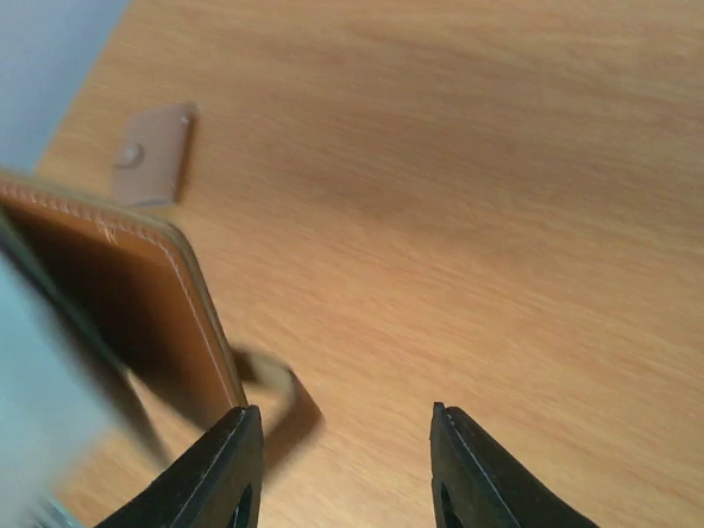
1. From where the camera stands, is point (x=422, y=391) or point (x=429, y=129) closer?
Point (x=422, y=391).
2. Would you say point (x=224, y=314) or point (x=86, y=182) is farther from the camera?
Point (x=86, y=182).
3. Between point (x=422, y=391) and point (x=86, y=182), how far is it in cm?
Approx. 43.1 cm.
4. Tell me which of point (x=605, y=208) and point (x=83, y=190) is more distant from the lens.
Point (x=83, y=190).
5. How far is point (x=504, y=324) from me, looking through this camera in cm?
Approx. 32.4 cm.
